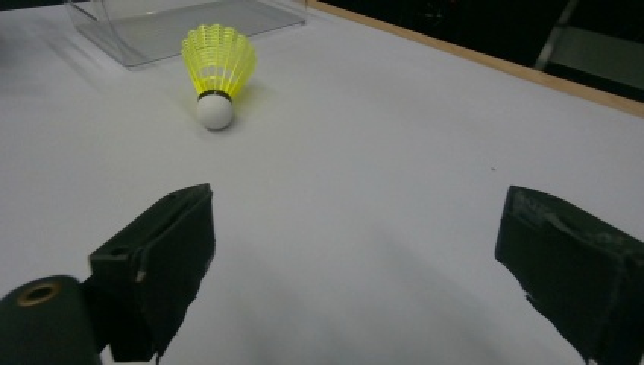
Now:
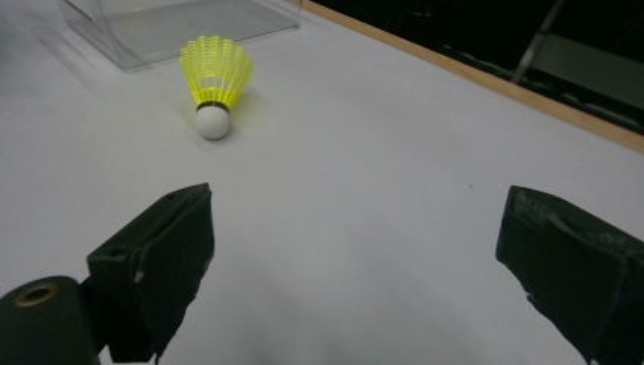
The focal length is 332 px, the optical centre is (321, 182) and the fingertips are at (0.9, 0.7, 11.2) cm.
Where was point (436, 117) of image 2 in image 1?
[452, 103]
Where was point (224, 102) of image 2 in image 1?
[226, 91]
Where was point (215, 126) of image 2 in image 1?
[218, 116]
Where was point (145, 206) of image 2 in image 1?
[146, 204]
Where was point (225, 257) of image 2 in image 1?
[227, 256]
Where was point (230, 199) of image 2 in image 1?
[232, 192]
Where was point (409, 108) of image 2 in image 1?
[422, 95]
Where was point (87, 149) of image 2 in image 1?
[88, 144]
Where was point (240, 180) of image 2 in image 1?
[243, 170]
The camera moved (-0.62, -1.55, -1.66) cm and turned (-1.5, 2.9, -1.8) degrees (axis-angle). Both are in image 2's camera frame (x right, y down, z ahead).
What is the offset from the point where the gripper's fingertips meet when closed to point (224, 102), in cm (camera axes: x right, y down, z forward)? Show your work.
In image 1: (226, 91)
Lens distortion: small
With the camera's turn undone = (226, 91) rotated by (1.5, -2.9, 1.8) degrees = (210, 77)
Parallax in y = 77 - 102 = -25 px
Pixels from centre = 77 - 182 = -105 px
Depth = (focal length * move down - pixels from centre * move ahead) / parallax = (332 * (-1.55) - (-105) * (-1.66)) / (-25) = (-514.6 - 174.3) / (-25) = -688.9 / (-25) = 27.6 cm
Right of the camera = (x - centre x) * depth / focal length = (224 - 321) * 27.6 / 332 = -8.1 cm
Down from the camera = (y - centre y) * depth / focal length = (102 - 182) * 27.6 / 332 = -6.7 cm
Offset = (right, down, depth) - fingertips = (-8.1, -6.7, 27.6) - (0.9, 0.7, 11.2) = (-9.0, -7.4, 16.4) cm
If I closed now, would that point be between the fingertips? no
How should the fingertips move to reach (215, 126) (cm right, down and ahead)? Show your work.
In image 1: (218, 116)
Lens distortion: small
With the camera's turn undone = (218, 116) rotated by (1.5, -2.9, 1.8) degrees = (201, 102)
Parallax in y = 102 - 126 = -24 px
Pixels from centre = 102 - 182 = -80 px
Depth = (focal length * move down - pixels from centre * move ahead) / parallax = (332 * (-1.55) - (-80) * (-1.66)) / (-24) = (-514.6 - 132.8) / (-24) = -647.4 / (-24) = 27.0 cm
Right of the camera = (x - centre x) * depth / focal length = (215 - 321) * 27.0 / 332 = -8.6 cm
Down from the camera = (y - centre y) * depth / focal length = (126 - 182) * 27.0 / 332 = -4.6 cm
Offset = (right, down, depth) - fingertips = (-8.6, -4.6, 27.0) - (0.9, 0.7, 11.2) = (-9.5, -5.3, 15.8) cm
If I closed now, would that point be between the fingertips? no
